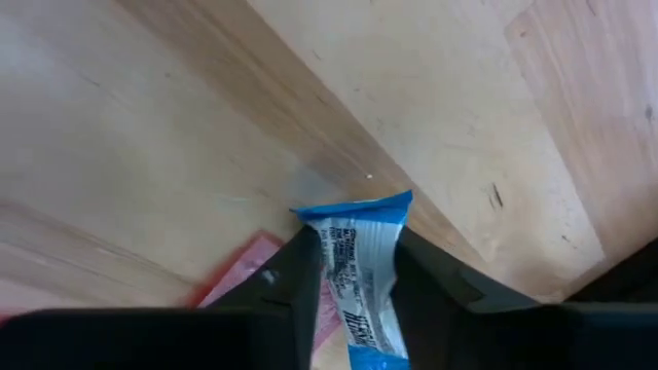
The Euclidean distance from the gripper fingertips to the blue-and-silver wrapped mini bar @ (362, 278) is 1.6 cm.
